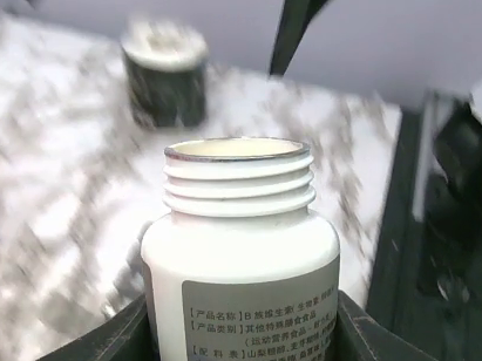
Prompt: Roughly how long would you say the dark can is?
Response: approx. 13.8 cm

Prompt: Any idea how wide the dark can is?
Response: approx. 9.5 cm

